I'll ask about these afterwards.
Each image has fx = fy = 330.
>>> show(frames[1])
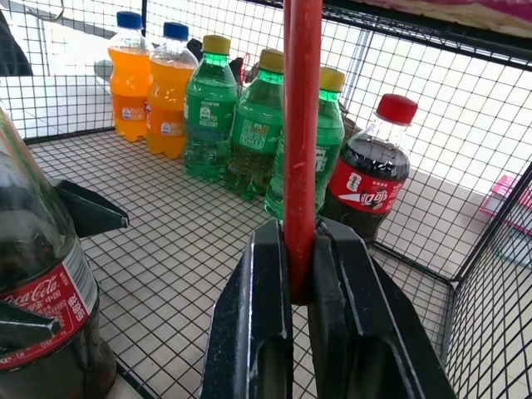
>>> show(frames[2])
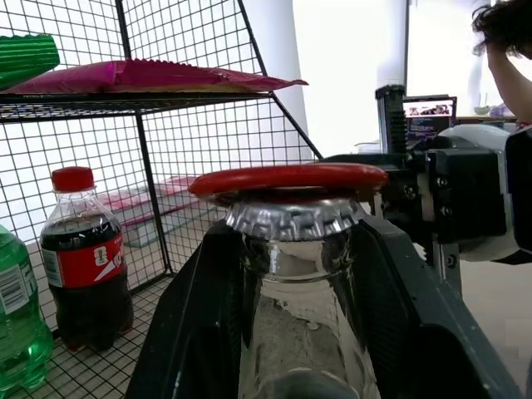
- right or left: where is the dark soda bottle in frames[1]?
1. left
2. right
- 2.
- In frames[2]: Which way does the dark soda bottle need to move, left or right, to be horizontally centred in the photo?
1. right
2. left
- 1.
